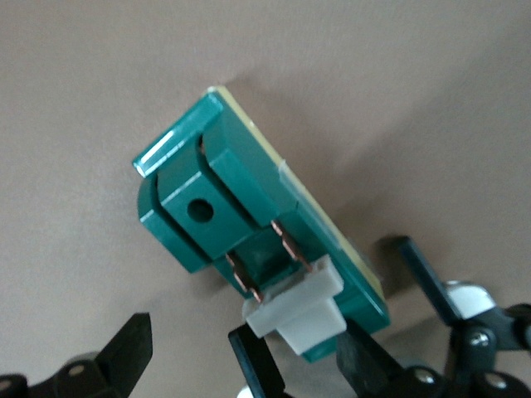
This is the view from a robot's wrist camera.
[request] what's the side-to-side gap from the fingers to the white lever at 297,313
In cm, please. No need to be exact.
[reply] 2cm to the right.
